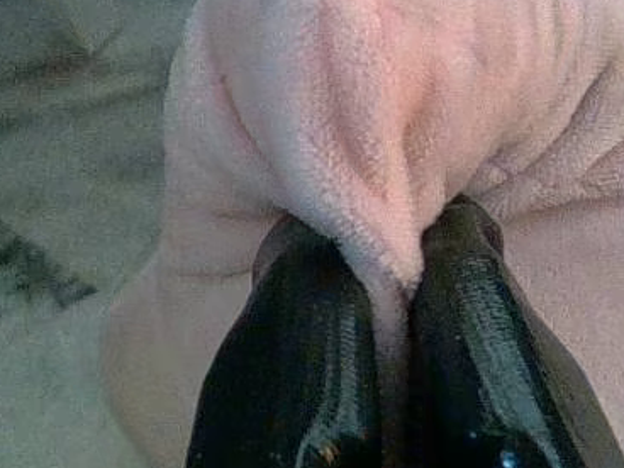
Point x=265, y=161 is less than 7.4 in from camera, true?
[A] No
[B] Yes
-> B
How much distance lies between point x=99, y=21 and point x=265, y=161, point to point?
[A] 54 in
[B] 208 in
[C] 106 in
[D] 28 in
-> D
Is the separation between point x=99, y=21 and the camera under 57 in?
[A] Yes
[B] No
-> A
